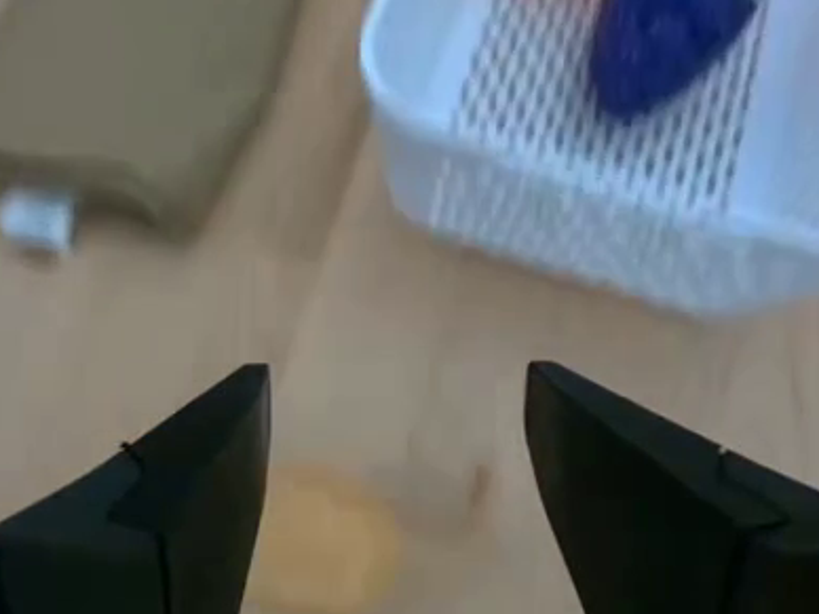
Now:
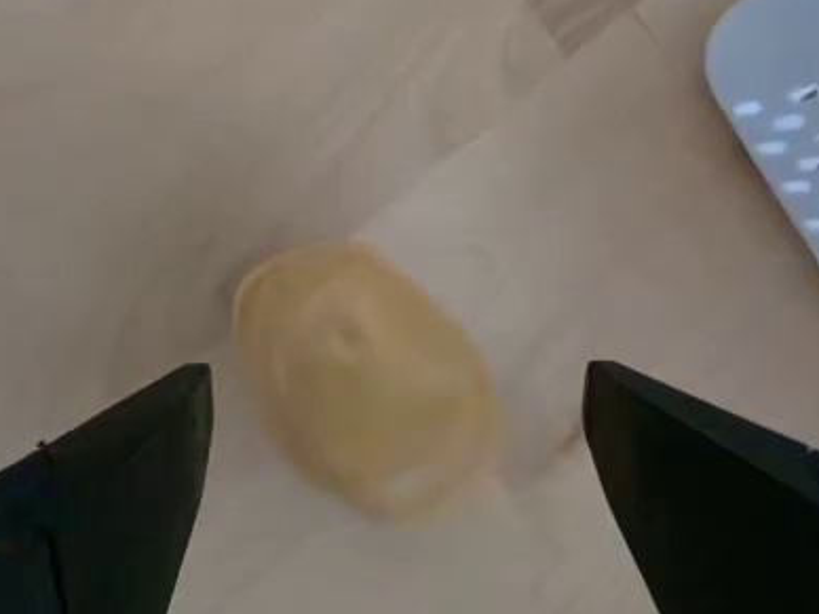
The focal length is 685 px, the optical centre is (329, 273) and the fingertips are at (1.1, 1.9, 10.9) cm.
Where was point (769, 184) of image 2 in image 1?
[490, 254]
